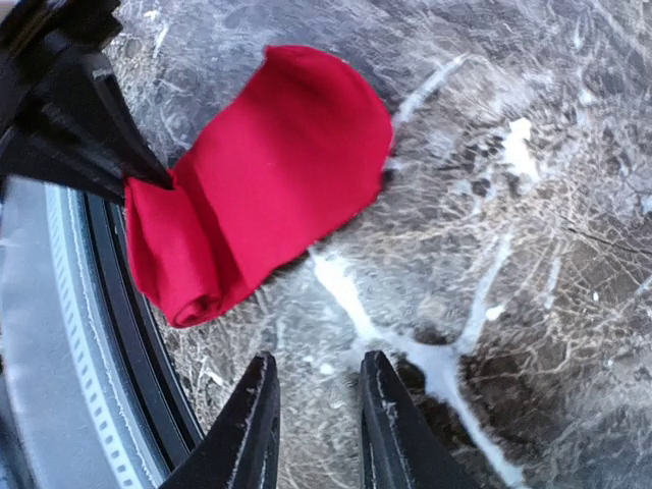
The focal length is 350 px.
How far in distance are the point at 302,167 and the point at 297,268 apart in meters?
0.036

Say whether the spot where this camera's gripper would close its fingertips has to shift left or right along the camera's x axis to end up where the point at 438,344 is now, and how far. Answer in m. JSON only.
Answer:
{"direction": "right", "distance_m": 0.035}

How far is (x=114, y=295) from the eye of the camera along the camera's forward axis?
19.1cm

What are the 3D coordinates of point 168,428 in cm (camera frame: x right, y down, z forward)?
(-7.8, 9.7, 15.7)

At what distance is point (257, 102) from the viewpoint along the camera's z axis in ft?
0.434

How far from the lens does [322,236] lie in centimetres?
11.6

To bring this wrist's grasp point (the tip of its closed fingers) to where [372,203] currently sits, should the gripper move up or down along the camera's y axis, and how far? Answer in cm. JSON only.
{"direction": "up", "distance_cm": 4.3}

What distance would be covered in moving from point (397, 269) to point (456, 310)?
0.022 m

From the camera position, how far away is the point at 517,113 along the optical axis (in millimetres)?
88

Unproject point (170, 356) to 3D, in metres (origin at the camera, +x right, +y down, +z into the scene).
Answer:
(-0.072, 0.055, 0.158)

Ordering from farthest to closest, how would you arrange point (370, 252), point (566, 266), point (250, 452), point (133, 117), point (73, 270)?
point (73, 270)
point (133, 117)
point (370, 252)
point (566, 266)
point (250, 452)

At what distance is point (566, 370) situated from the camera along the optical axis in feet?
0.248

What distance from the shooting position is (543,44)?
0.083 metres

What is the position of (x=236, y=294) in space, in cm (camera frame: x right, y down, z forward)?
(-3.1, 1.9, 13.2)

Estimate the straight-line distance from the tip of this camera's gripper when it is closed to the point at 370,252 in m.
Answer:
0.043

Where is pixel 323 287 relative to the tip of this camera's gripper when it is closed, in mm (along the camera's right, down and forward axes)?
(1, -16, 37)

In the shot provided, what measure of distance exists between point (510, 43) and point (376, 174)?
65 mm

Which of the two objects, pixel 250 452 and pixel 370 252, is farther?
pixel 370 252

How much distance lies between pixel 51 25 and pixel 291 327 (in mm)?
153

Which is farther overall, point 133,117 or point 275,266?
point 133,117

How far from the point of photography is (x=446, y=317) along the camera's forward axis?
9.5cm

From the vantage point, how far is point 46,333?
0.261m

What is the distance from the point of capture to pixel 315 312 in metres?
0.118

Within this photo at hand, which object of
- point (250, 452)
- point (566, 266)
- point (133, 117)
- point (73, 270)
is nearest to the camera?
point (250, 452)

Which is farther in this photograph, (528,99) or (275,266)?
(275,266)

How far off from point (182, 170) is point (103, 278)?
109 millimetres

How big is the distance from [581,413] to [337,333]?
0.268ft
